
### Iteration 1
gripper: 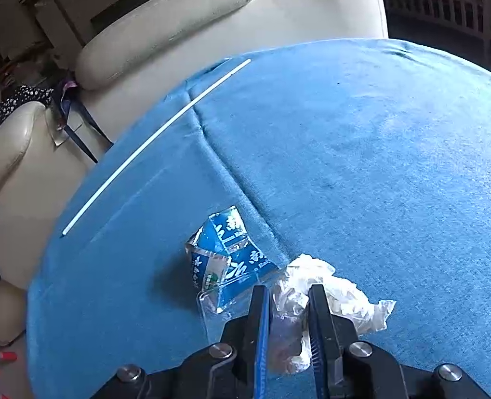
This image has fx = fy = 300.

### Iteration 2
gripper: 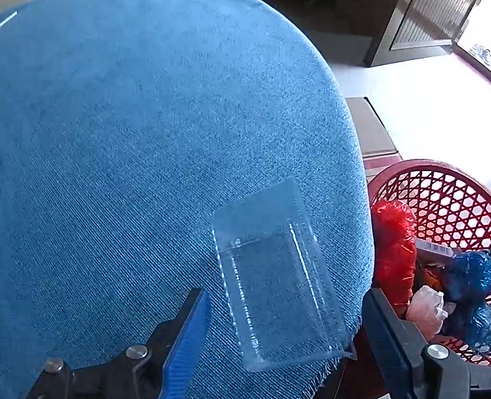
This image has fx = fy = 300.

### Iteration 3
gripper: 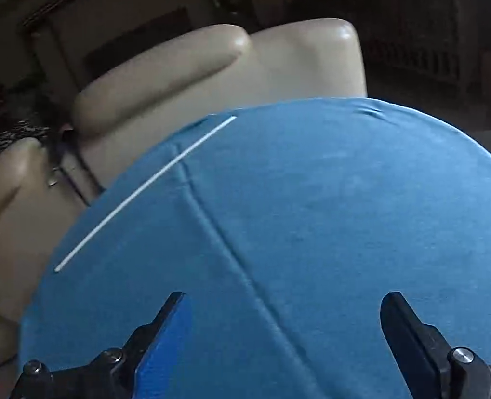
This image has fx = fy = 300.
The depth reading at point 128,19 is 369 centimetres.
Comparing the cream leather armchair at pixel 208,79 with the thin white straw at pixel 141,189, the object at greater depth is the cream leather armchair.
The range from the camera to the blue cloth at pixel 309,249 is 34 centimetres.
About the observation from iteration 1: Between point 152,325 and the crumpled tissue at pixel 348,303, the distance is 23 centimetres.
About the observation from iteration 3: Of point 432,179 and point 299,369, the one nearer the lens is point 299,369.
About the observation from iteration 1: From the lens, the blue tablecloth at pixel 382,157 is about 30 centimetres away.
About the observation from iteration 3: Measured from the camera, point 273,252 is 36 centimetres away.
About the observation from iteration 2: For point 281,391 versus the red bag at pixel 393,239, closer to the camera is point 281,391.
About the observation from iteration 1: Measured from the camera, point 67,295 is 38 centimetres away.
